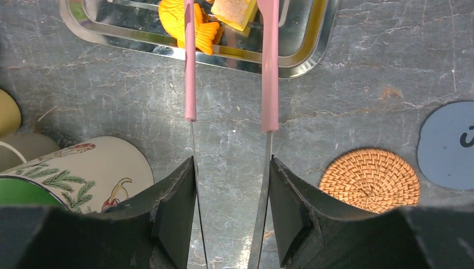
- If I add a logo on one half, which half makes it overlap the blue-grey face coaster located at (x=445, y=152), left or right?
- right
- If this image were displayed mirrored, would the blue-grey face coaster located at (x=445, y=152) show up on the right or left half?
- left
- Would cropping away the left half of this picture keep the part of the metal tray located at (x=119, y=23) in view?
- no
